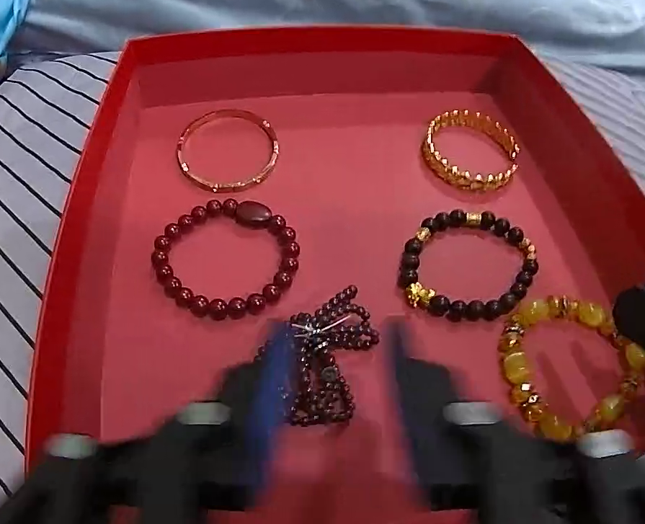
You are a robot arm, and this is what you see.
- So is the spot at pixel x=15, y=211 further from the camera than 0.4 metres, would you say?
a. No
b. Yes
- a.
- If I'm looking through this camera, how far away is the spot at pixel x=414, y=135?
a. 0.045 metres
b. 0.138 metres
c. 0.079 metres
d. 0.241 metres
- d.
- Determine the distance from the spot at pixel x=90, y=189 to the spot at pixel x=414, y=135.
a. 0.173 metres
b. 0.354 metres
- a.
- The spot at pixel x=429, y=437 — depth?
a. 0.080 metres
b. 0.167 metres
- a.
